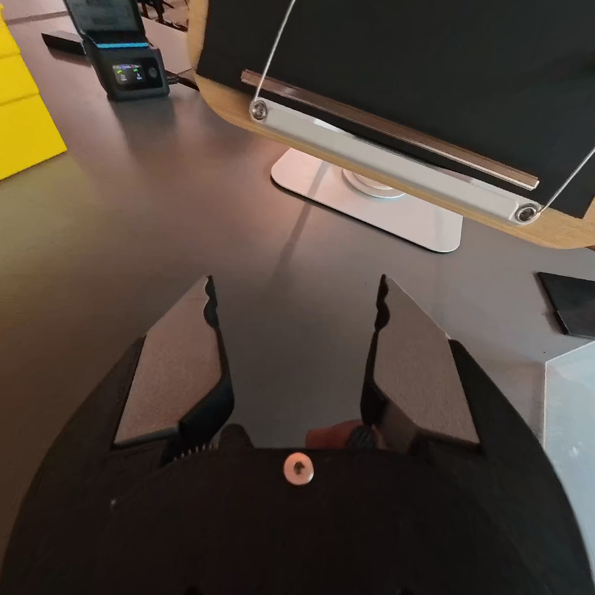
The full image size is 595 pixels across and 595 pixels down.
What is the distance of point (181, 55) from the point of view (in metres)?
0.425

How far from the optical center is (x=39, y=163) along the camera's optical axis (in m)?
0.245

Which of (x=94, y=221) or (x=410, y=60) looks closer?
(x=410, y=60)

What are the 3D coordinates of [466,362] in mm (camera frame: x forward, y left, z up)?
(79, -54, -21)

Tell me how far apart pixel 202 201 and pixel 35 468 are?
226 millimetres

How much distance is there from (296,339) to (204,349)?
0.370 feet

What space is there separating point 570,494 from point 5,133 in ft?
1.603

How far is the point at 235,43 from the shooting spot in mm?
177

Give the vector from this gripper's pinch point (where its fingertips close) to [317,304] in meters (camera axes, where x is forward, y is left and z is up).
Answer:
(0.056, -0.017, -0.020)

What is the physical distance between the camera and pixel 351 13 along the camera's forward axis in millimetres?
156

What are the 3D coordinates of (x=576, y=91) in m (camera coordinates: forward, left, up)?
(0.146, -0.163, 0.120)

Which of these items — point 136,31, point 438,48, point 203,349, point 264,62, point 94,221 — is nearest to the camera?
point 203,349

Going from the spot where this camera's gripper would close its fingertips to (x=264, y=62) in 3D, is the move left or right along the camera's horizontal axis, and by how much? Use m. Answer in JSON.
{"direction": "left", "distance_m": 0.023}

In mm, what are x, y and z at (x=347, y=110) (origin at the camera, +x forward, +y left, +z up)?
(174, -35, 130)

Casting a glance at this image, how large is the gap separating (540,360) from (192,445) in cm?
27.7

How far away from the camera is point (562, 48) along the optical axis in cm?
14.1

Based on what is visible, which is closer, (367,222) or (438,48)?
(438,48)

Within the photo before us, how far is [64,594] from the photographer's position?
3.6 cm

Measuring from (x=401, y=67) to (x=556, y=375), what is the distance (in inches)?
9.95

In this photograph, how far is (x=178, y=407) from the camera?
0.213 ft

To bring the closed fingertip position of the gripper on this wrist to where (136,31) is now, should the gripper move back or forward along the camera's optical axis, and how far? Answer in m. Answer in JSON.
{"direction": "forward", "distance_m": 0.164}

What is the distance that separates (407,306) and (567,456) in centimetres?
17.0

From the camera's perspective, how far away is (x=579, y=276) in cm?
27.6

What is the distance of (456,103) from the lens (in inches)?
6.29

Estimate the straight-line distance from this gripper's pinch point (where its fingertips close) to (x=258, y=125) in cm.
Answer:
12.6

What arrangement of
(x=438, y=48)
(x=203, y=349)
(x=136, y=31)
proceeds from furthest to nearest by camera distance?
(x=136, y=31), (x=438, y=48), (x=203, y=349)

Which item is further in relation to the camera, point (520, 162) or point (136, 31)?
point (136, 31)
